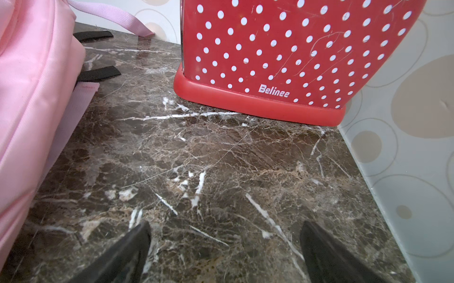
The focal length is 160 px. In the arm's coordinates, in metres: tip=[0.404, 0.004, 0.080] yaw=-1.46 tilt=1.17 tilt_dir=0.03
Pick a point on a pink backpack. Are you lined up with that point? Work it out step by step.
Pink backpack: at (41, 52)
Spot straight below the gripper: (211, 249)
Gap right in the picture ≈ -0.170 m
Gap up in the picture ≈ 0.124 m
Picture right, in the arm's axes = (cos(yaw), sin(yaw)) = (cos(-1.46), sin(-1.46)) = (0.111, -0.994)
Picture up, in the arm's axes = (-sin(yaw), cos(yaw)) = (0.994, 0.111)
Move = gap right · picture right + gap up · picture up = -0.170 · (0.111, -0.994) + 0.124 · (0.994, 0.111) = (0.104, 0.183) m
Goal = tip + move = (0.404, 0.004) + (0.104, 0.183) = (0.508, 0.187) m
Length of the move = √(0.104² + 0.183²) = 0.210 m
Lined up (within 0.02 m)? 0.210 ≥ 0.02, so no
